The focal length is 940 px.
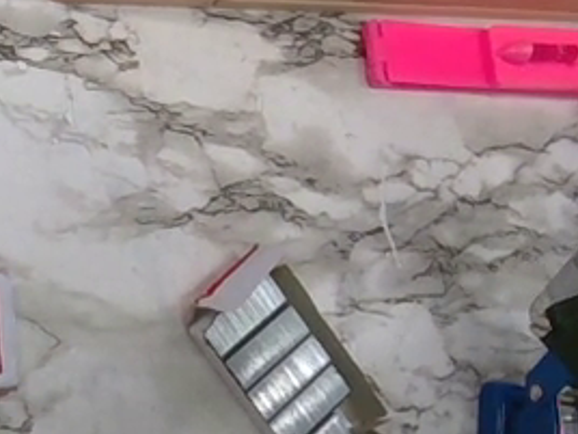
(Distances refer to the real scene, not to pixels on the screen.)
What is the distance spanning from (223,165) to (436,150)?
0.316ft

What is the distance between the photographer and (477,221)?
39.7 centimetres

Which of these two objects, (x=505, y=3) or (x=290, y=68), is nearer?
(x=290, y=68)

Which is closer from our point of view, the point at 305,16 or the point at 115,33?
the point at 115,33

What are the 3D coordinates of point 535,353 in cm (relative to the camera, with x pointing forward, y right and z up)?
(39.5, 9.5, -5.5)

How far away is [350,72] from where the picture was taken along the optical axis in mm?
382

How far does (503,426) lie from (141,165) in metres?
0.167

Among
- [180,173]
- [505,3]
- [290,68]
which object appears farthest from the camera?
[505,3]

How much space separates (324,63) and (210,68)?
0.050 metres

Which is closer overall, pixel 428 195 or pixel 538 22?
pixel 428 195

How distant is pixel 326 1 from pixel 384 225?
87mm

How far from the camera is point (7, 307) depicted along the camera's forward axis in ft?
0.877

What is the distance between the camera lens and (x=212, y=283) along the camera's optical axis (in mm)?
319

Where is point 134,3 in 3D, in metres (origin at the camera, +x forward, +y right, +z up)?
(0.336, -0.055, 0.075)

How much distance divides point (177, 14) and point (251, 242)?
0.086 m

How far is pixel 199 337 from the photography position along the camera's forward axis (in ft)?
1.026

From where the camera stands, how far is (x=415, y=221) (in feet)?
1.246

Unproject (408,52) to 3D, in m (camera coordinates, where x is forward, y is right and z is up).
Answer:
(0.390, 0.043, 0.062)

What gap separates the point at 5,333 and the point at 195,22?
0.466 ft

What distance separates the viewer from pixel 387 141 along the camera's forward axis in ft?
1.254

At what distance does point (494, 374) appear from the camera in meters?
0.382

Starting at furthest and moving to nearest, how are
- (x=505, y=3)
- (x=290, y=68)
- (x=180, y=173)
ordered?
(x=505, y=3)
(x=290, y=68)
(x=180, y=173)

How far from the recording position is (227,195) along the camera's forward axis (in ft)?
1.109
